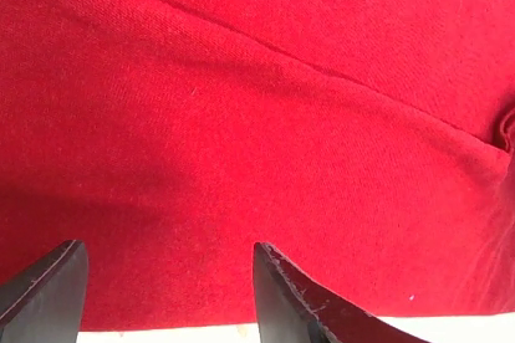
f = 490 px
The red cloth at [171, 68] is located 6.1 cm from the end effector's fingertips.
